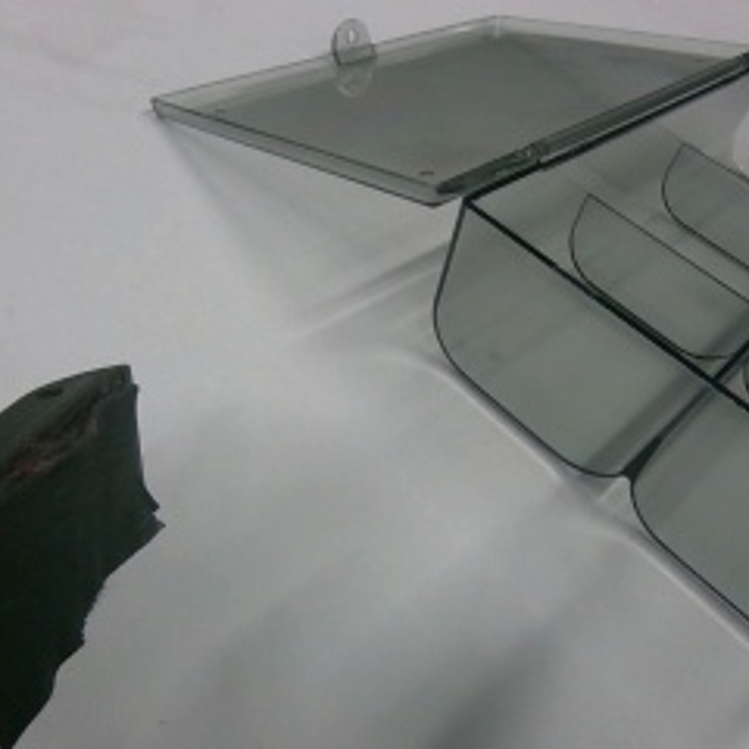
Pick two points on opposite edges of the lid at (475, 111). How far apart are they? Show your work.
Real size ≈ 14.9 cm
Endpoints: (176, 118), (663, 107)
Apparent size = √((663 − 176)² + (118 − 107)²) = 487 px
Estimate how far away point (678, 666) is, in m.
0.133
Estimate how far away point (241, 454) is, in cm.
14.6
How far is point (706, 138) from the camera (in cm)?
23.9
